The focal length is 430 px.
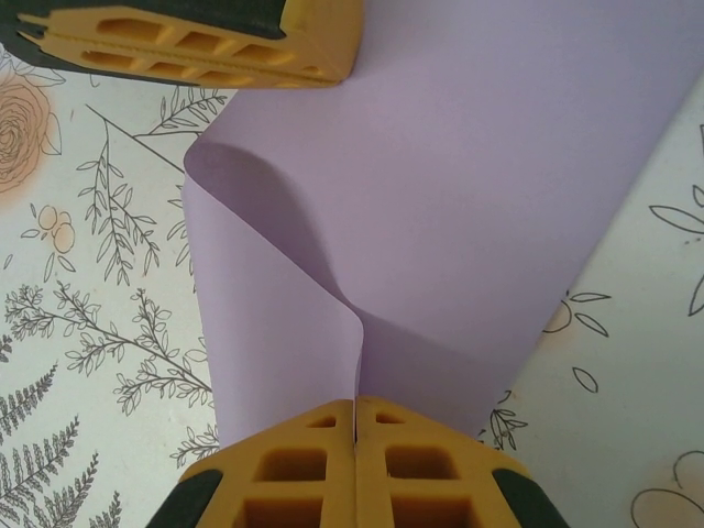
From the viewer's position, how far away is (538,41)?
3.70 inches

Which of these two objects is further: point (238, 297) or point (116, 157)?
point (116, 157)

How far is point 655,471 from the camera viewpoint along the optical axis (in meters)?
0.082

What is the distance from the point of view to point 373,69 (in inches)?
4.17

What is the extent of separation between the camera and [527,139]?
0.308 ft

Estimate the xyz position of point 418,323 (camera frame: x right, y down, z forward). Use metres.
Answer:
(0.015, 0.014, 0.098)

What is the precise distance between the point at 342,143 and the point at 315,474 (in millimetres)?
74

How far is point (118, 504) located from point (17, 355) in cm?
6.0

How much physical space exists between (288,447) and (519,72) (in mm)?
90

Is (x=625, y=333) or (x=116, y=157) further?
(x=116, y=157)

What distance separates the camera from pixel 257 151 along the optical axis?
11.4cm

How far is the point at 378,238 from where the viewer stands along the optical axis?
0.103 meters

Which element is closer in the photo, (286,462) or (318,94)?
(286,462)

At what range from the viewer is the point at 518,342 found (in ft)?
0.300

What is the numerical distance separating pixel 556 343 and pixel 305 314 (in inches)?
2.24

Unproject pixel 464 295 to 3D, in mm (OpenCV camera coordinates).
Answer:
(25, 7, 96)

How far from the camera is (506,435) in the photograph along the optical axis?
0.091 meters

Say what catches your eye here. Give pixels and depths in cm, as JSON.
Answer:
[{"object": "sheet", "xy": [484, 188], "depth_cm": 9.6}]
